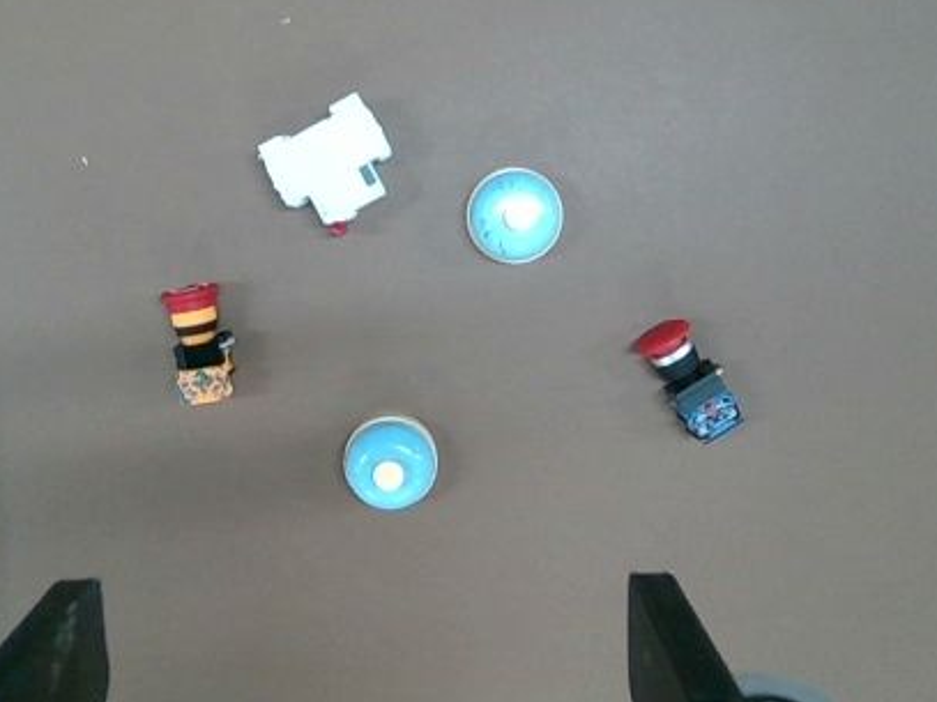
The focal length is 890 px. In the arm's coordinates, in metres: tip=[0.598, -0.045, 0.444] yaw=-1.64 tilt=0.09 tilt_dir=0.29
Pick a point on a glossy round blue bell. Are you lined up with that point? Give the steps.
Glossy round blue bell: pixel (514, 212)
Spot straight below the gripper: (422, 333)
Error right in the image ≈ 0.060 m
Error up in the image ≈ 0.081 m
Image right, in the arm's axes = (cos(yaw), sin(yaw)) = (cos(-1.64), sin(-1.64)) = (-0.069, -0.998)
Image up, in the arm's axes = (-sin(yaw), cos(yaw)) = (0.998, -0.069)
Move = error right × image right + error up × image up = 0.060 × (-0.069, -0.998) + 0.081 × (0.998, -0.069) = (0.077, -0.065) m
Target = tip + move = (0.598, -0.045) + (0.077, -0.065) = (0.675, -0.110) m
Length of the move = √(0.077² + (-0.065)²) = 0.101 m
Lined up (within 0.02 m)? 0.101 ≥ 0.02, so no
